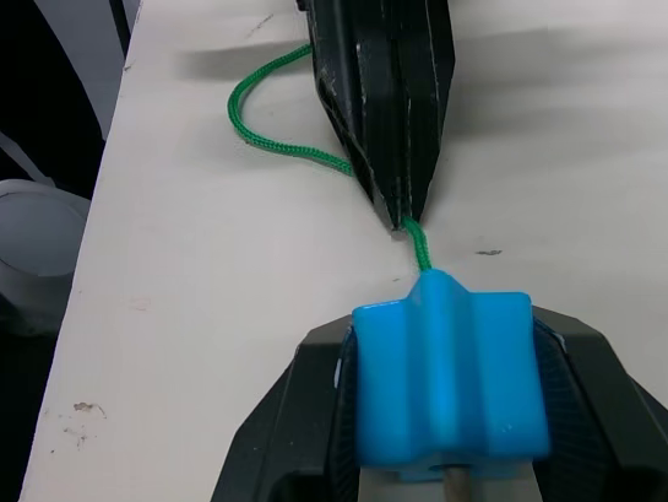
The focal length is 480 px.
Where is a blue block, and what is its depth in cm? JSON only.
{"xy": [449, 386], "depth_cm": 7.1}
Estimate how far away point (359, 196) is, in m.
0.12
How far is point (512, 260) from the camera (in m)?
0.11
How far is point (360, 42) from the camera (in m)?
0.10
